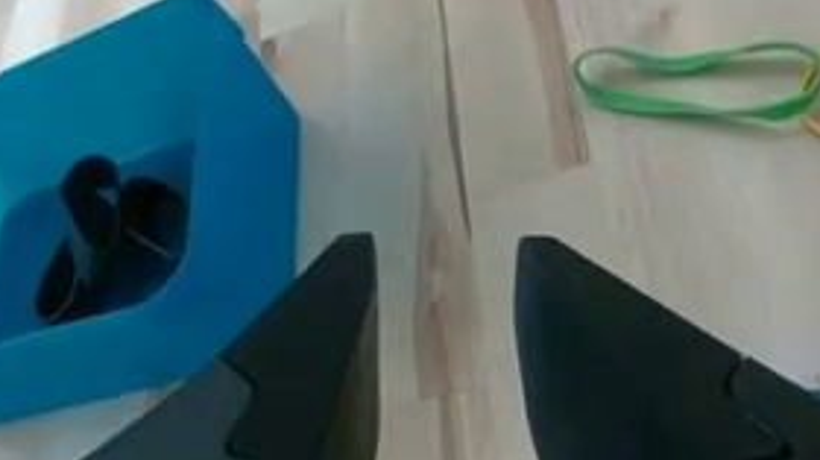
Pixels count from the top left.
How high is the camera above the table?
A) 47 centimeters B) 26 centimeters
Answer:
B)
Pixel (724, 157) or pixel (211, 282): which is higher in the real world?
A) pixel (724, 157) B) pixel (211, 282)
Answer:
B)
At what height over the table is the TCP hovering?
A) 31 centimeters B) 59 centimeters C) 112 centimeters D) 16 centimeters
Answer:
D)
